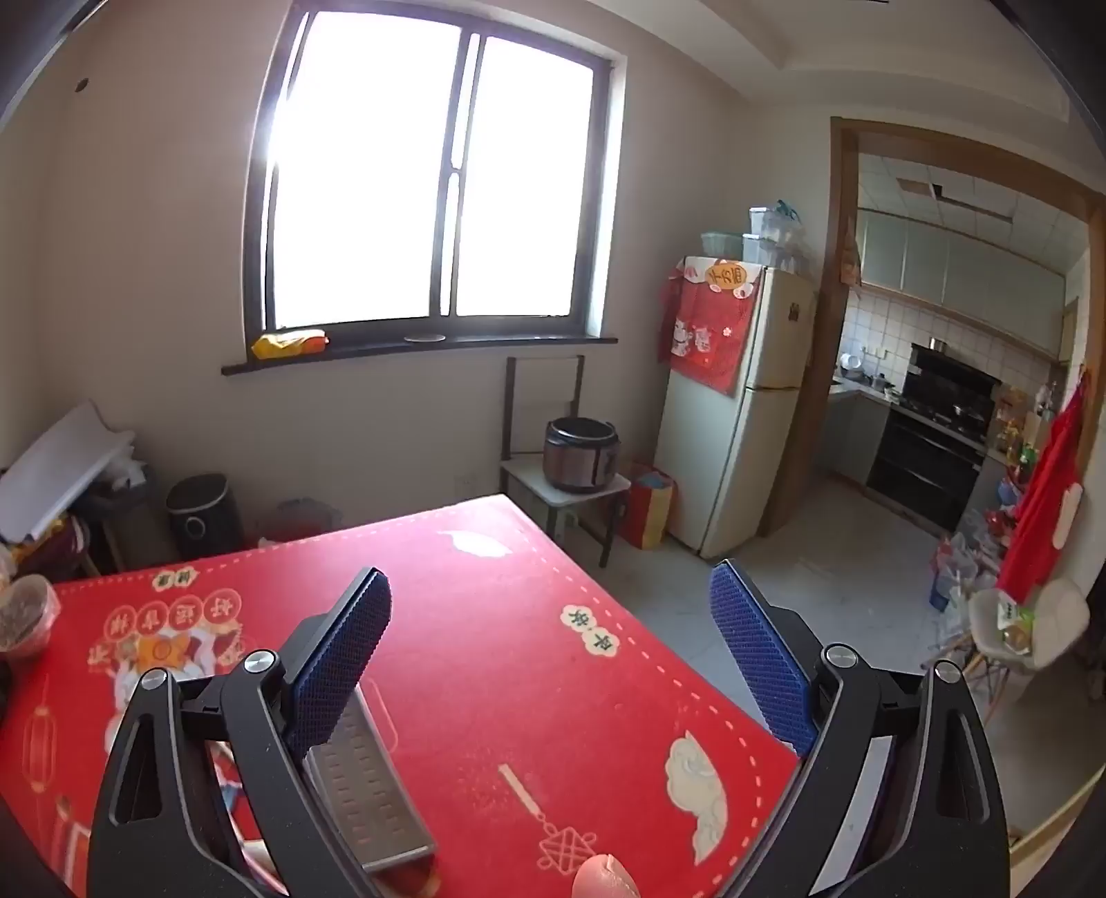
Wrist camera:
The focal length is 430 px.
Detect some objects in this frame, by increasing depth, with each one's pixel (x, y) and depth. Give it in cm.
- black trash can: [204, 520], 93.3 cm
- yellow plastic package: [306, 341], 114.5 cm
- clear plastic container: [765, 222], 135.6 cm
- clear plastic container: [756, 249], 142.0 cm
- rice cooker: [580, 454], 146.1 cm
- clear plastic container: [715, 244], 158.6 cm
- red refrigerator cover: [717, 298], 159.8 cm
- metal frame chair: [525, 467], 170.6 cm
- white chair: [538, 392], 172.2 cm
- white refrigerator: [722, 453], 172.9 cm

